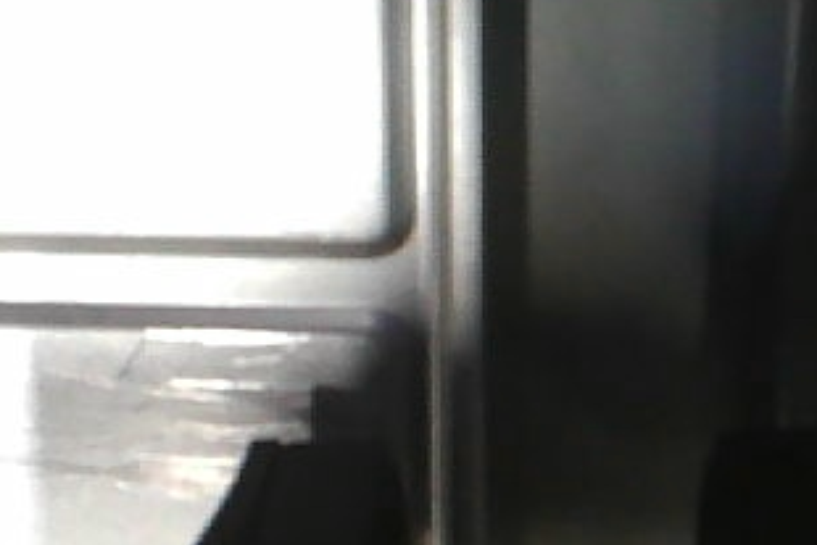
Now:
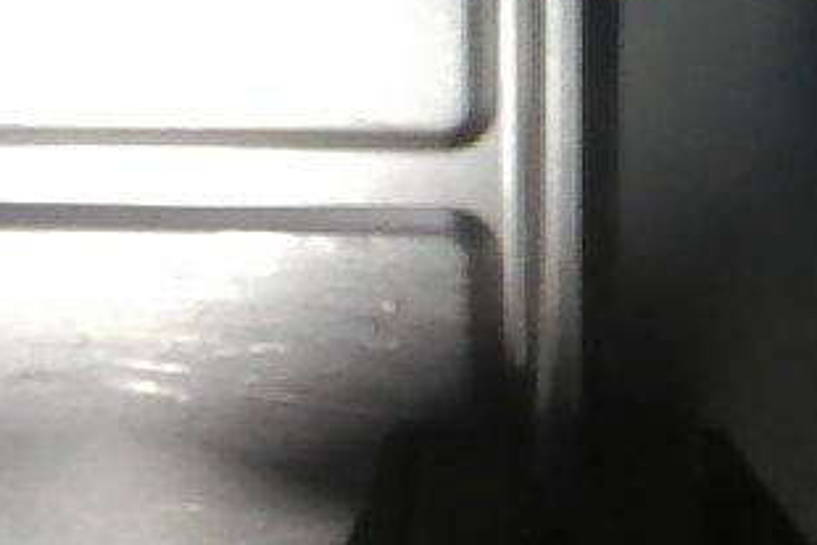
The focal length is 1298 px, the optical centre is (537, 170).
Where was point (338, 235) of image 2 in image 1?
[274, 333]
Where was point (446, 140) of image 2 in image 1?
[368, 249]
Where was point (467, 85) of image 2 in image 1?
[387, 201]
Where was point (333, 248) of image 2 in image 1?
[269, 345]
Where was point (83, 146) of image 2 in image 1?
[34, 253]
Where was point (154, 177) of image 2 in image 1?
[99, 280]
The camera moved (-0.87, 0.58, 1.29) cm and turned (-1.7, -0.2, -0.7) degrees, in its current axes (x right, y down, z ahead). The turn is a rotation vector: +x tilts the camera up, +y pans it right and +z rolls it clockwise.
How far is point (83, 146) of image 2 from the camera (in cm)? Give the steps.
Same point in image 1: (34, 253)
Lens distortion: small
With the camera's turn undone = (34, 253) rotated by (1.7, 0.2, 0.7) degrees = (39, 208)
Shift in y = 208 - 146 = 62 px
Pixels from centre = 208 - 170 = 38 px
Depth = (focal length × move down - pixels from centre × move ahead) / shift = (1298 × 0.58 - 38 × 1.29) / 62 = (752.84 - 49.02) / 62 = 703.82 / 62 = 11.4 cm
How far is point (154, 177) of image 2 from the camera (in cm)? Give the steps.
Same point in image 1: (99, 280)
Lens distortion: small
With the camera's turn undone = (99, 280) rotated by (1.7, 0.2, 0.7) degrees = (104, 236)
Shift in y = 236 - 177 = 59 px
Pixels from centre = 236 - 170 = 66 px
Depth = (focal length × move down - pixels from centre × move ahead) / shift = (1298 × 0.58 - 66 × 1.29) / 59 = (752.84 - 85.14) / 59 = 667.7 / 59 = 11.3 cm
